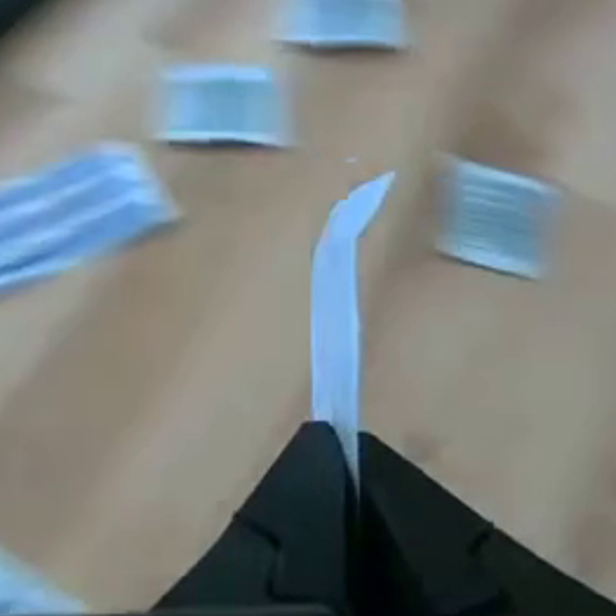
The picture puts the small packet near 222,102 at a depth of 14 in.
